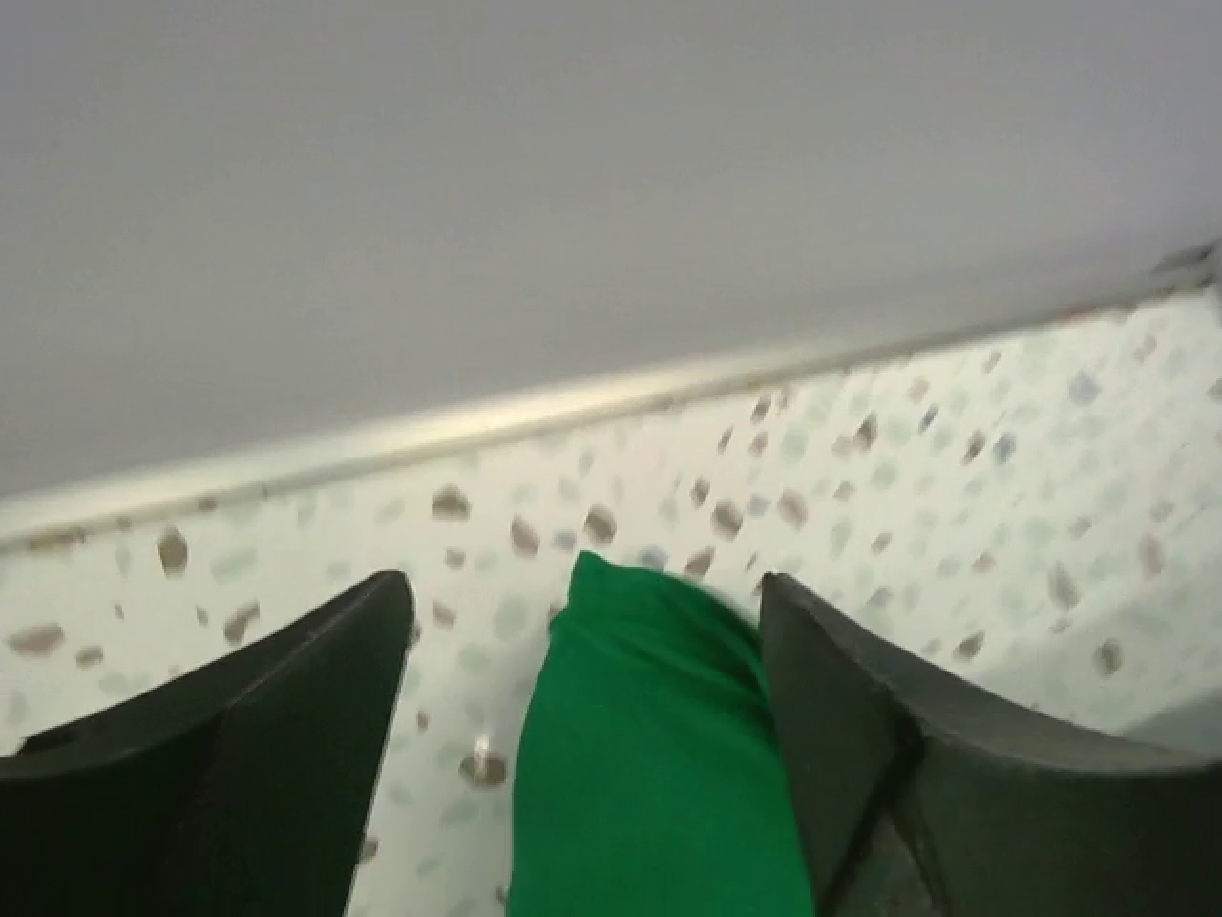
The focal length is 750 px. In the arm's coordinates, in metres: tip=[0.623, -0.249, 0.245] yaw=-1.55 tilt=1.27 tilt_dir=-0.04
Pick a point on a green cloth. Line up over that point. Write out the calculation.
Green cloth: pixel (652, 793)
Going straight down, the gripper lands at: (508, 706)
Error right in the image ≈ 0.068 m
Error up in the image ≈ -0.036 m
Image right, in the arm's axes = (cos(yaw), sin(yaw)) = (cos(-1.55), sin(-1.55)) = (0.021, -1.000)
Image up, in the arm's axes = (-sin(yaw), cos(yaw)) = (1.000, 0.021)
Move = error right × image right + error up × image up = 0.068 × (0.021, -1.000) + (-0.036) × (1.000, 0.021) = (-0.035, -0.069) m
New position = tip + move = (0.623, -0.249) + (-0.035, -0.069) = (0.588, -0.318) m
Distance to move = √((-0.035)² + (-0.069)²) = 0.077 m
Lined up already (within 0.02 m)? 0.077 ≥ 0.02, so no
